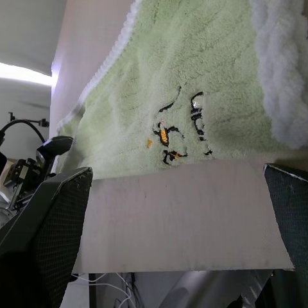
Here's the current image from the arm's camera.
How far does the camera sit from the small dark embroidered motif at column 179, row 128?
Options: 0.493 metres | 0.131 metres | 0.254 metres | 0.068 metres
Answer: 0.131 metres
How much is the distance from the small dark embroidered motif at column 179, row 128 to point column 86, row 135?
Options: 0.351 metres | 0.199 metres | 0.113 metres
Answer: 0.199 metres
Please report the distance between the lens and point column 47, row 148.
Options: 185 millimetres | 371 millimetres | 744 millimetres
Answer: 371 millimetres
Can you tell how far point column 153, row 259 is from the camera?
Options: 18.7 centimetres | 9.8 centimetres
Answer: 18.7 centimetres
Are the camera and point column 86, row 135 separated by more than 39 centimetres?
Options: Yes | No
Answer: No
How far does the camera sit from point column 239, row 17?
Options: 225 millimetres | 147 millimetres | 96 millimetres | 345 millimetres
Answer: 96 millimetres
